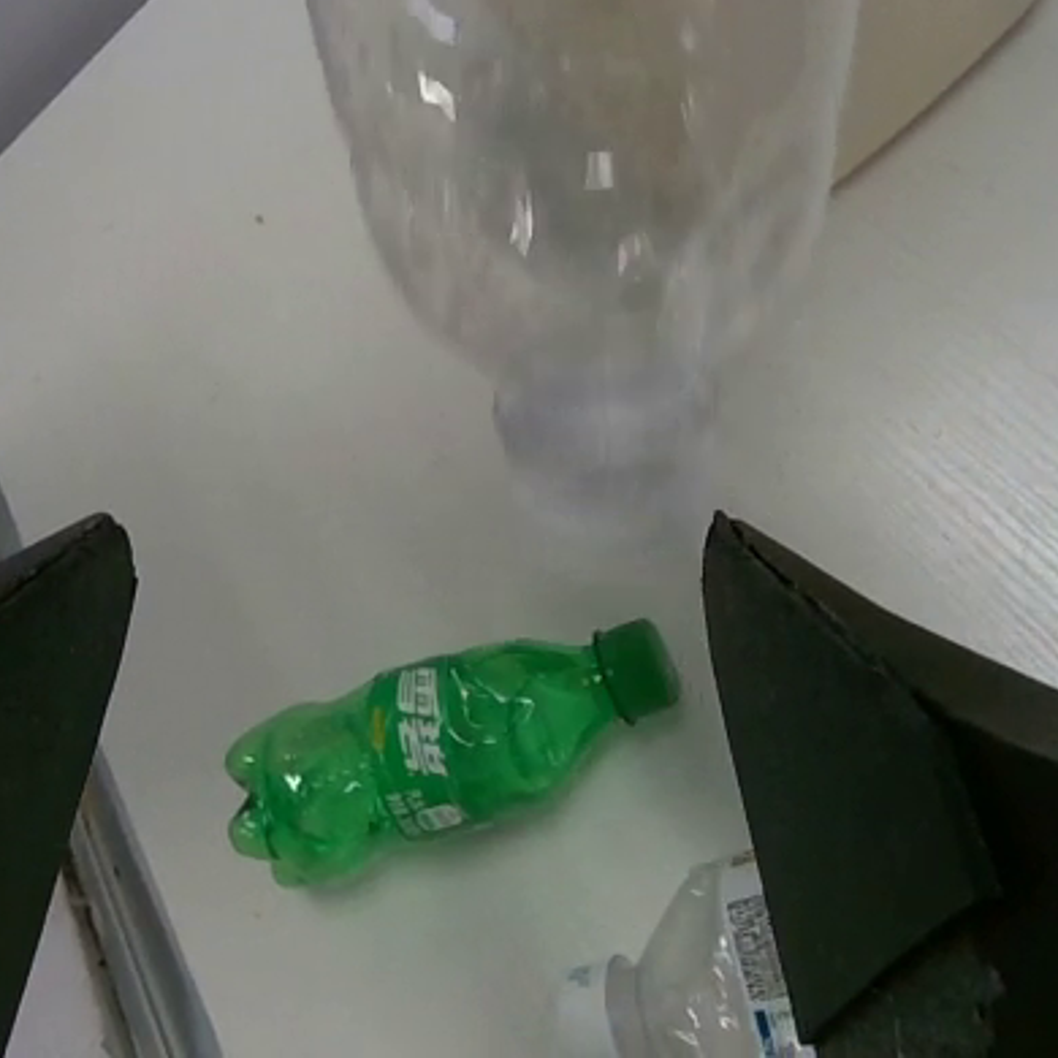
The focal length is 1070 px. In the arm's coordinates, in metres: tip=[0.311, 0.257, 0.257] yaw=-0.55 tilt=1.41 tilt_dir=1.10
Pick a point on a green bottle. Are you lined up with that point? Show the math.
Green bottle: pixel (438, 747)
Going straight down, the gripper lands at: (782, 800)
Gap right in the picture ≈ -0.095 m
Gap up in the picture ≈ 0.015 m
Picture right, in the arm's axes = (cos(yaw), sin(yaw)) = (cos(-0.55), sin(-0.55)) = (0.853, -0.523)
Picture up, in the arm's axes = (-sin(yaw), cos(yaw)) = (0.523, 0.853)
Move = gap right · picture right + gap up · picture up = -0.095 · (0.853, -0.523) + 0.015 · (0.523, 0.853) = (-0.073, 0.062) m
Goal = tip + move = (0.311, 0.257) + (-0.073, 0.062) = (0.238, 0.319) m
Length of the move = √((-0.073)² + 0.062²) = 0.096 m
Lined up (within 0.02 m)? 0.096 ≥ 0.02, so no
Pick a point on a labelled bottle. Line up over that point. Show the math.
Labelled bottle: pixel (693, 991)
Going straight down, the gripper lands at: (782, 800)
Gap right in the picture ≈ -0.018 m
Gap up in the picture ≈ -0.055 m
Picture right, in the arm's axes = (cos(yaw), sin(yaw)) = (cos(-0.55), sin(-0.55)) = (0.853, -0.523)
Picture up, in the arm's axes = (-sin(yaw), cos(yaw)) = (0.523, 0.853)
Move = gap right · picture right + gap up · picture up = -0.018 · (0.853, -0.523) + (-0.055) · (0.523, 0.853) = (-0.044, -0.038) m
Goal = tip + move = (0.311, 0.257) + (-0.044, -0.038) = (0.267, 0.219) m
Length of the move = √((-0.044)² + (-0.038)²) = 0.058 m
Lined up before the move (within 0.02 m)? 0.058 ≥ 0.02, so no
